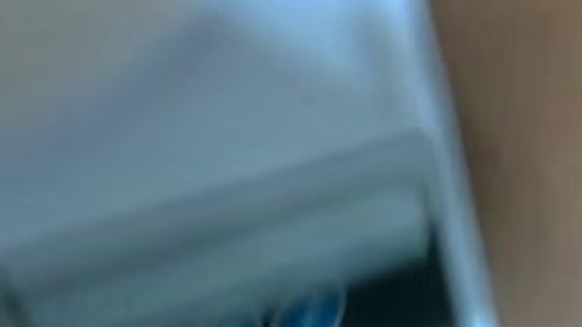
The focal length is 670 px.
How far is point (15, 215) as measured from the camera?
97mm

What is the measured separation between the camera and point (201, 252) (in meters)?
0.10

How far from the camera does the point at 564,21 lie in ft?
0.47

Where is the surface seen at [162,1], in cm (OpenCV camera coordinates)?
(-1.5, -2.0, 9.0)

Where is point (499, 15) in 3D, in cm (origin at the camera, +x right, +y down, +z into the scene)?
(4.4, -3.2, 13.9)

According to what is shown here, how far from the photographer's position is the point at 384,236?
0.11m

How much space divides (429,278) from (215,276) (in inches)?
1.42

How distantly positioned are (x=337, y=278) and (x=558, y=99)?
0.07 m

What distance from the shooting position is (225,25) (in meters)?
0.10

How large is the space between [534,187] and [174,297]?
81mm

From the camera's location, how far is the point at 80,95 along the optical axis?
0.10 m

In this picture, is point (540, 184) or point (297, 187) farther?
point (540, 184)

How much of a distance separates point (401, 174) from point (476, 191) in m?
0.03

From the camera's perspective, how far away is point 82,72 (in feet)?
0.30

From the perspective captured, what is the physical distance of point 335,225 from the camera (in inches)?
4.22

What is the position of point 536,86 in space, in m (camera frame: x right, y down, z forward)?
(0.054, -0.017, 0.141)

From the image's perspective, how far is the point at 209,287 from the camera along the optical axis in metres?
0.10

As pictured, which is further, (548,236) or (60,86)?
(548,236)

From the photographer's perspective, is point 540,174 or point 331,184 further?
point 540,174
